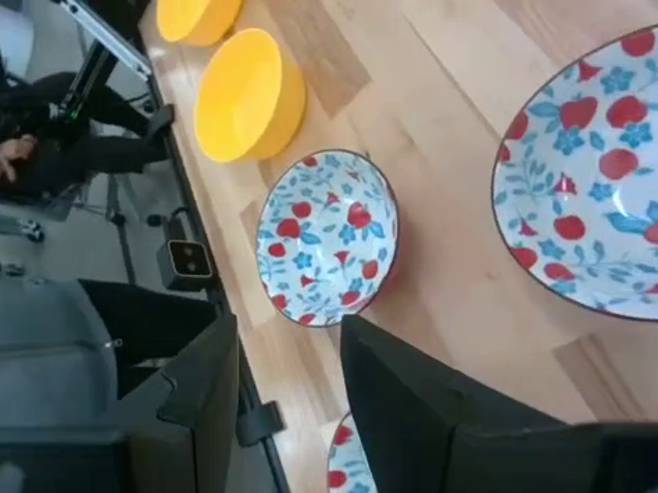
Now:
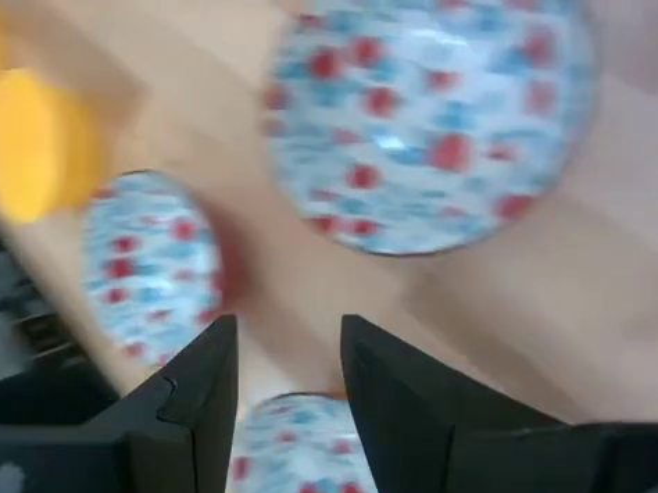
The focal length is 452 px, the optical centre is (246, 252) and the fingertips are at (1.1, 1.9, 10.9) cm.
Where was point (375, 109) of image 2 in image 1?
[611, 168]
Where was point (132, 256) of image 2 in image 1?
[304, 222]
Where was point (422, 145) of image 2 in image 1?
[645, 217]
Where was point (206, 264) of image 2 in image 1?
[368, 253]
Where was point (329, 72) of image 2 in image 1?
[581, 121]
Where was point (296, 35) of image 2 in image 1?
[564, 79]
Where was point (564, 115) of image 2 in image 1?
out of view
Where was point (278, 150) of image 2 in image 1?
[500, 176]
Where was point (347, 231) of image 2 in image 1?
[542, 269]
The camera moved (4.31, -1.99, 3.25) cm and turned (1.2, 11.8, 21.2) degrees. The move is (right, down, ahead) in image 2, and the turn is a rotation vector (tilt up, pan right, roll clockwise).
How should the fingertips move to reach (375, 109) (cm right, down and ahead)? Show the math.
Match in image 1: (611, 168)
Lens distortion: small
With the camera's turn undone = (611, 168) rotated by (-1.2, -11.8, -21.2) degrees = (434, 92)
Parallax in x = 434 - 375 = 59 px
Pixels from centre = 434 - 246 = 188 px
Depth = (focal length * move right - pixels from centre * move ahead) / parallax = (452 * 4.31 - 188 * 3.25) / 59 = (1948.12 - 611) / 59 = 1337.12 / 59 = 22.7 cm
Right of the camera = (x - centre x) * depth / focal length = (375 - 246) * 22.7 / 452 = 6.5 cm
Down from the camera = (y - centre y) * depth / focal length = (109 - 252) * 22.7 / 452 = -7.2 cm
Offset = (right, down, depth) - fingertips = (6.5, -7.2, 22.7) - (1.1, 1.9, 10.9) = (5.4, -9.1, 11.8) cm
Would closing now pinch that exact spot? no
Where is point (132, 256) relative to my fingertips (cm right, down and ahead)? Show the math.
Match in image 1: (304, 222)
Lens distortion: small
With the camera's turn undone = (304, 222) rotated by (-1.2, -11.8, -21.2) degrees = (200, 230)
Parallax in x = 200 - 132 = 68 px
Pixels from centre = 200 - 246 = -46 px
Depth = (focal length * move right - pixels from centre * move ahead) / parallax = (452 * 4.31 - (-46) * 3.25) / 68 = (1948.12 - (-149.5)) / 68 = 2097.62 / 68 = 30.8 cm
Right of the camera = (x - centre x) * depth / focal length = (132 - 246) * 30.8 / 452 = -7.8 cm
Down from the camera = (y - centre y) * depth / focal length = (256 - 252) * 30.8 / 452 = 0.3 cm
Offset = (right, down, depth) - fingertips = (-7.8, 0.3, 30.8) - (1.1, 1.9, 10.9) = (-8.9, -1.6, 19.9) cm
Would closing now pinch that exact spot? no
